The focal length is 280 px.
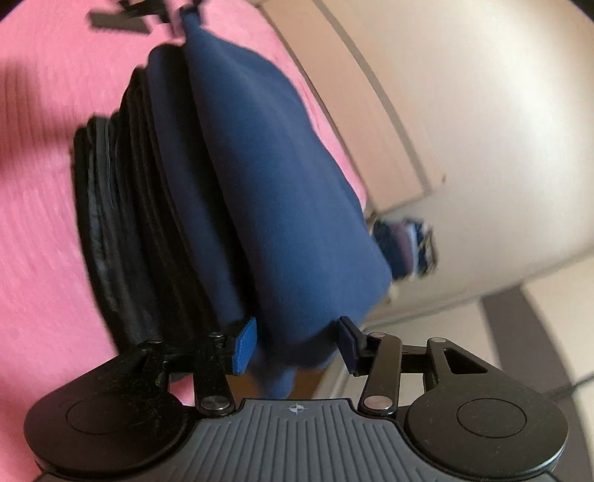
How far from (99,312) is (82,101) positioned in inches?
12.82

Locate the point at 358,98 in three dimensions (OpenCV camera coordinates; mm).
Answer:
(345, -825, 1279)

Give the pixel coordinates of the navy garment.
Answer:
(281,207)

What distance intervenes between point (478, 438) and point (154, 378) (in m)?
0.081

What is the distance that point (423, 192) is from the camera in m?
1.284

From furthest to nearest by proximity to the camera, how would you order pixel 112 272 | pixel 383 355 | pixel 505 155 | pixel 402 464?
pixel 505 155
pixel 112 272
pixel 383 355
pixel 402 464

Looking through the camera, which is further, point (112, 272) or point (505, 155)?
point (505, 155)

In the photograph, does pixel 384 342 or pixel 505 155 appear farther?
pixel 505 155

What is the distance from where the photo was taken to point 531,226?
1092 mm

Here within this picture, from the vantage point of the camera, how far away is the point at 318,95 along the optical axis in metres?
1.337

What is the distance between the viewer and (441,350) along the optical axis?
8.0 cm

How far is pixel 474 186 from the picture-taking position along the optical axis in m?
1.215

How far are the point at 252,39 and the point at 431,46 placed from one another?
0.965 m

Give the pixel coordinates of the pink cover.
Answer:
(37, 185)

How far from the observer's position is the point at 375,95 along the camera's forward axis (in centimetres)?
124.6

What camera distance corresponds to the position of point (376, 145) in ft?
4.287

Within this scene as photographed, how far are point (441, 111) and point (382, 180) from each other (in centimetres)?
52.4

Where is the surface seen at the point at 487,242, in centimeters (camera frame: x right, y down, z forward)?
(106.3, -6.0, 125.5)

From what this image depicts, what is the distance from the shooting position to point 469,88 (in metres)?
1.066
